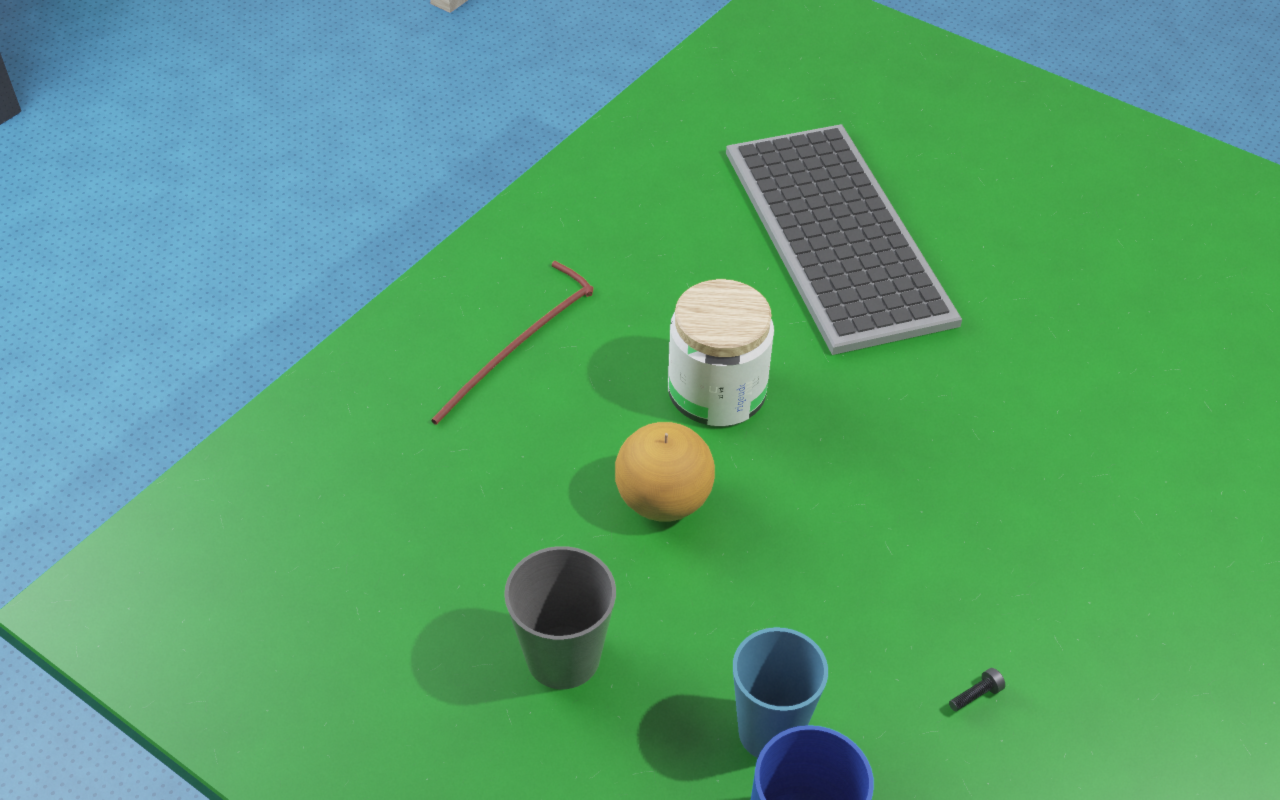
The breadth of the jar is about 0.3ft.
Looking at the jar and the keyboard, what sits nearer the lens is the jar.
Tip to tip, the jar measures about 0.4ft.
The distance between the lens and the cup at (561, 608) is 3.9ft.
